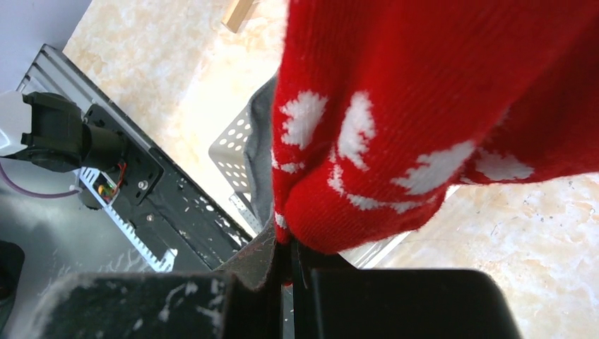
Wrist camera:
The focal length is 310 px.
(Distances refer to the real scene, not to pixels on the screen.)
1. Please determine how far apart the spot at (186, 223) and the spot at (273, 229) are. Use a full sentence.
The distance separating the spot at (186, 223) and the spot at (273, 229) is roughly 35.2cm.
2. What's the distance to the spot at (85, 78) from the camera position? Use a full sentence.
From the viewpoint of this photo, the spot at (85, 78) is 54.5cm away.
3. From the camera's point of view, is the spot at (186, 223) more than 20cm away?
yes
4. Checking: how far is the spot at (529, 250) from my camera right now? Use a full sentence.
In this image, the depth of the spot at (529, 250) is roughly 29.3cm.
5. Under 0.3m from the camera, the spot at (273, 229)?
yes
